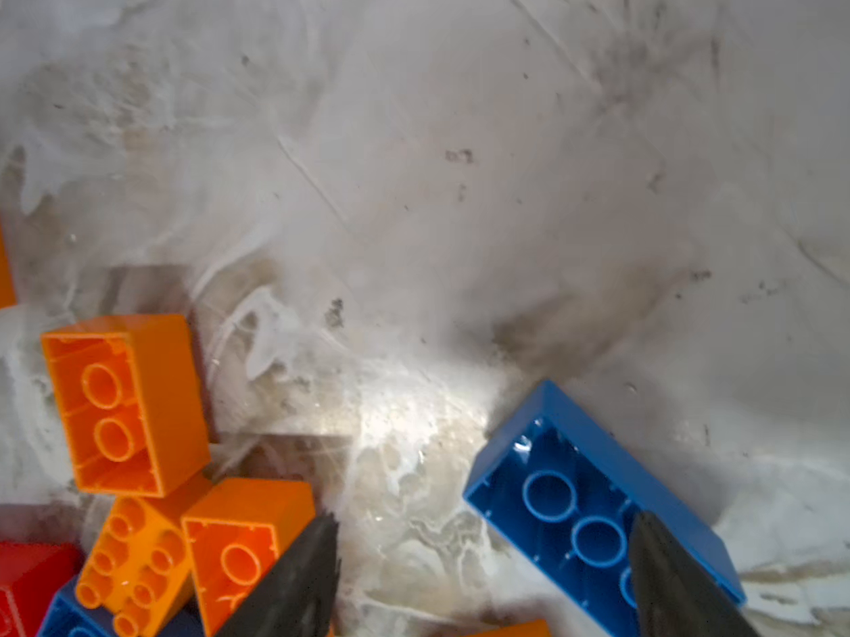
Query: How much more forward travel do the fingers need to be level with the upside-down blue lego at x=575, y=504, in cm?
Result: 1.6 centimeters
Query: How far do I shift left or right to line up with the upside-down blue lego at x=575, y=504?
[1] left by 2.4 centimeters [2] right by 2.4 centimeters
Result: [2]
